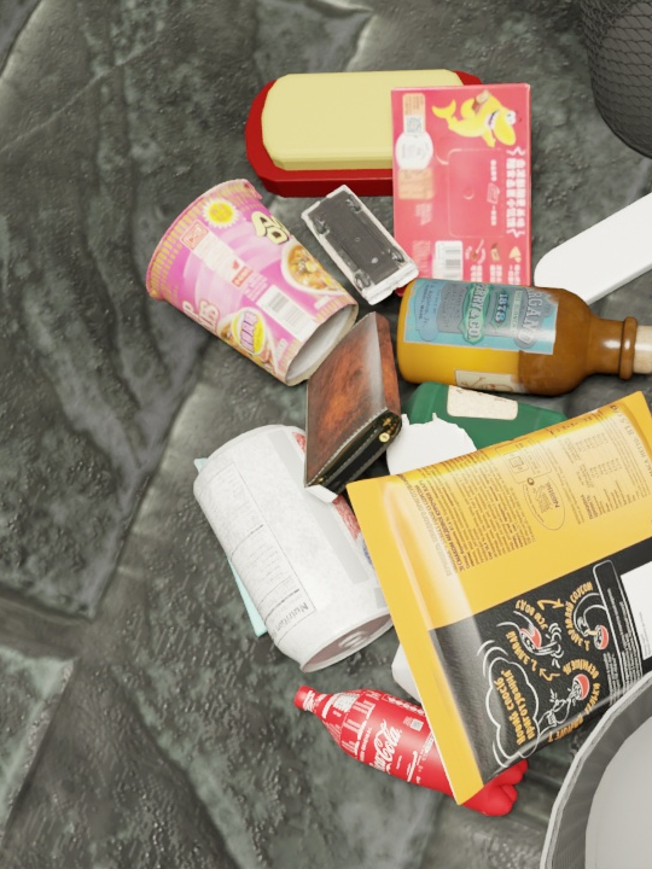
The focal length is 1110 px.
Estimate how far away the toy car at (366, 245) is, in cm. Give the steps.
Edge pixels: (323, 198), (396, 289)
Actual size parallel to the image plane ≈ 7.6 cm
Apparent size = sqrt((396 - 323)^2 + (289 - 198)^2) = 117 px
Distance from the camera = focal length * actual size / apparent size = 1110 * 7.6 / 117 = 72.1 cm
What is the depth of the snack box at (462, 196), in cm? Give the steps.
Edge pixels: (460, 87), (460, 280)
Actual size parallel to the image plane ≈ 12.6 cm
Apparent size = 280 - 87 = 193 px
Distance from the camera = focal length * actual size / apparent size = 1110 * 12.6 / 193 = 72.5 cm
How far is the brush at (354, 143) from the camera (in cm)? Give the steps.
Edge pixels: (262, 88), (481, 84)
Actual size parallel to the image plane ≈ 15.0 cm
Apparent size = sqrt((481 - 262)^2 + (88 - 84)^2) = 219 px
Distance from the camera = focal length * actual size / apparent size = 1110 * 15.0 / 219 = 76.0 cm
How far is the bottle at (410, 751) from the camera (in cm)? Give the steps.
Edge pixels: (294, 697), (517, 792)
Actual size parallel to the image plane ≈ 14.2 cm
Apparent size = sqrt((517 - 294)^2 + (792 - 697)^2) = 242 px
Distance from the camera = focal length * actual size / apparent size = 1110 * 14.2 / 242 = 65.1 cm
